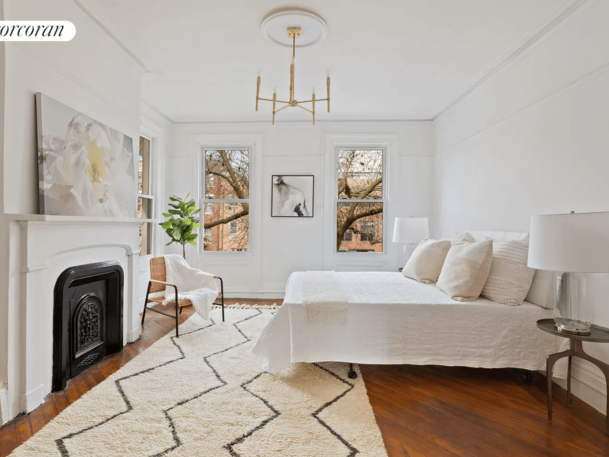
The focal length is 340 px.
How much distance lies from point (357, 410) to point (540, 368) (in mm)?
1391

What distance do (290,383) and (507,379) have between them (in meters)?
1.64

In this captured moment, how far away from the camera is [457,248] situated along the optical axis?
290 centimetres

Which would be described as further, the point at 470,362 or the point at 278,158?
the point at 278,158

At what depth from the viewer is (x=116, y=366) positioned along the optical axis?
2.68 metres

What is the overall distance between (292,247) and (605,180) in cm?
367

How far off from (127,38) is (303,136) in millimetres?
2704

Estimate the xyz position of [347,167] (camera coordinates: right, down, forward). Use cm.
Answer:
(66, -94, 521)

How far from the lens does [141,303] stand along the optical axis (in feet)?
14.5

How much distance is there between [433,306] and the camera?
8.03 feet

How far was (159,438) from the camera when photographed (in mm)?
1763

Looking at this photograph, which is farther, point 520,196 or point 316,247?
point 316,247

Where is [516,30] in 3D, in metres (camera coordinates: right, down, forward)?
(1.67, -1.56, 2.67)

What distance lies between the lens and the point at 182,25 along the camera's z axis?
2645 millimetres

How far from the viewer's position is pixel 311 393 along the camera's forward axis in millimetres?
2257

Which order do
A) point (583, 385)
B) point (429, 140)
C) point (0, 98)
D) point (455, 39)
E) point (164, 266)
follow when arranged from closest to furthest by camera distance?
point (0, 98) < point (583, 385) < point (455, 39) < point (164, 266) < point (429, 140)

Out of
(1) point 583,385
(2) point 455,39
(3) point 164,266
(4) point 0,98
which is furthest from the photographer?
(3) point 164,266

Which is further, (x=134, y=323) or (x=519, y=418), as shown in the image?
(x=134, y=323)

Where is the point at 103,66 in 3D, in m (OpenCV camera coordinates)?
(-1.65, -1.33, 2.75)

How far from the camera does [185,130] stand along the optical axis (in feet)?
17.0

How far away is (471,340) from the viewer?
7.97 ft

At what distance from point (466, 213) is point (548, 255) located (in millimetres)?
2143

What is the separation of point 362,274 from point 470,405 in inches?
68.1
